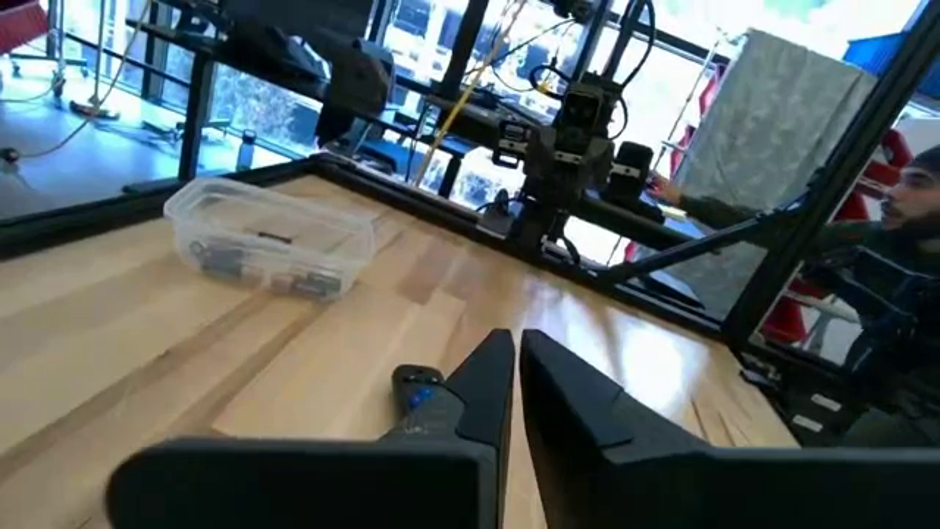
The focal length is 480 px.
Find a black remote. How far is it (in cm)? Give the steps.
Position in the image: (416, 379)
Edge pixels: (395, 396), (433, 368)
Span in the image = sqrt((433 - 395)^2 + (396 - 368)^2) = 47 px
True span ≈ 3.5 cm
Distance from the camera = focal length * true span / span in the image = 480 * 3.5 / 47 = 35.7 cm
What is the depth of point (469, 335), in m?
0.473
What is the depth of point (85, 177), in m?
2.110
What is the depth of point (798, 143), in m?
2.156
